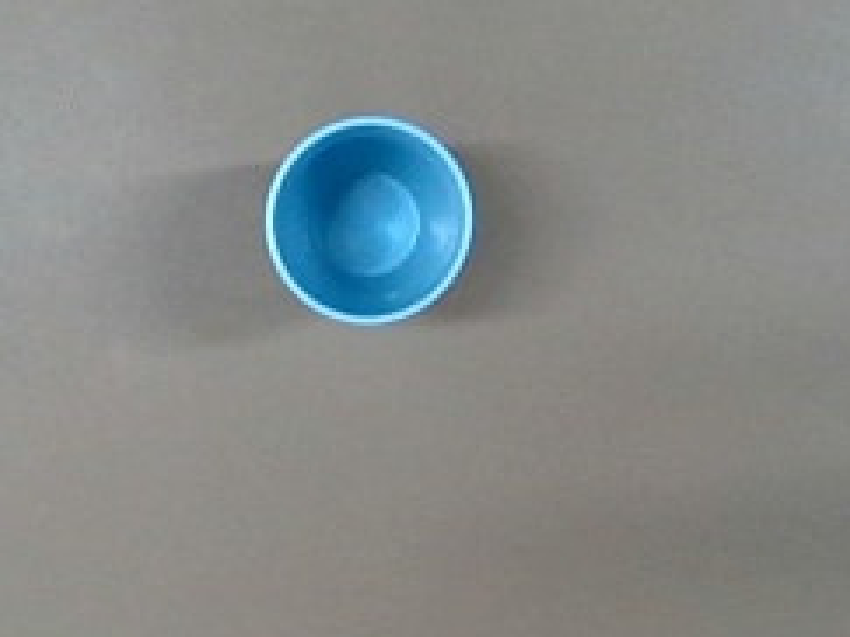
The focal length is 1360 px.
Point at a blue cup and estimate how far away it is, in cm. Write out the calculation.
Position in the image: (372, 211)
Opposite edges: (369, 117), (369, 323)
Span in pixels = 323 − 117 = 206 px
True span ≈ 8.5 cm
Distance = focal length × true span / span in pixels = 1360 × 8.5 / 206 = 56.1 cm
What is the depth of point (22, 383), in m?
0.620
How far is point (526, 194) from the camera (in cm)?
61.4
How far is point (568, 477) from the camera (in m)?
0.627
